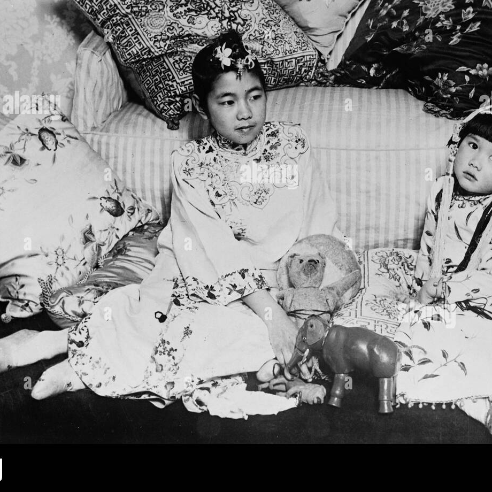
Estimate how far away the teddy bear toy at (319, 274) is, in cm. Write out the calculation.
Edge pixels: (320, 234), (321, 317)
Real size ≈ 17.8 cm
Size in the image = √((321 - 320)² + (317 - 234)²) = 83 px
Focal length ≈ 790 px
Depth = focal length · real size / size in the image = 790 · 17.8 / 83 = 169.4 cm
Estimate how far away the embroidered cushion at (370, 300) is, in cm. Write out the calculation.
Edge pixels: (400, 248), (377, 333)
Real size ≈ 18.7 cm
Size in the image = √((400 - 377)² + (333 - 248)²) = 88 px
Depth = focal length · real size / size in the image = 790 · 18.7 / 88 = 167.9 cm
